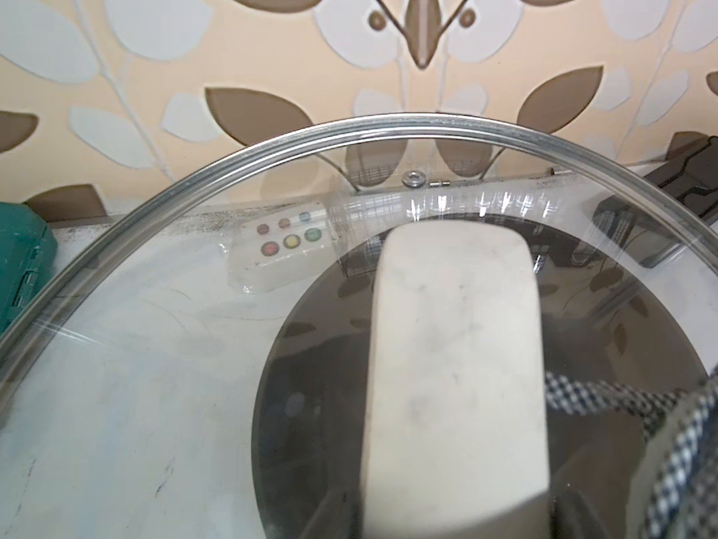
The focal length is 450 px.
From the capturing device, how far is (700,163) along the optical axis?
1.622ft

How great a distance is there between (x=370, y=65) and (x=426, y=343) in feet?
1.372

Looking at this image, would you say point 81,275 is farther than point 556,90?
No

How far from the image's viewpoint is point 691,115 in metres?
0.516

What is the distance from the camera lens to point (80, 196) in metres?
0.558

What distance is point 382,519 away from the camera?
84 millimetres

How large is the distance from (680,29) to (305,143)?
484mm

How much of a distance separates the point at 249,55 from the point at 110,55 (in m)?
0.114

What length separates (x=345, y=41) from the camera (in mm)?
442

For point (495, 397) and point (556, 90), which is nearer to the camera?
point (495, 397)

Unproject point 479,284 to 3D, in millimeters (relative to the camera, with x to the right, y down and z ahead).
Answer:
(29, 3, 105)

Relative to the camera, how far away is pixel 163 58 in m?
0.451

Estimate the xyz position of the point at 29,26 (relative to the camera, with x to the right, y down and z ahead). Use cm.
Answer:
(-26.1, -18.7, 43.0)

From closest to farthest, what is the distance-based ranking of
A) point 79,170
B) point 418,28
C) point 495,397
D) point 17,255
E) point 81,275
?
1. point 495,397
2. point 81,275
3. point 418,28
4. point 17,255
5. point 79,170

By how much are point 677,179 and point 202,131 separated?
550mm

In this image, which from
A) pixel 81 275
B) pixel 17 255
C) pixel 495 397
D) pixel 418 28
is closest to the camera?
pixel 495 397

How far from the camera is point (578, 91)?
48.8 centimetres

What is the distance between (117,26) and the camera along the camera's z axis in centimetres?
43.1

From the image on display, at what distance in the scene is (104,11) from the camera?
422mm

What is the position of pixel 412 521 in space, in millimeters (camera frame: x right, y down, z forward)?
(10, 43, 83)

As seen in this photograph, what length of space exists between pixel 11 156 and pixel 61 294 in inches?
15.96
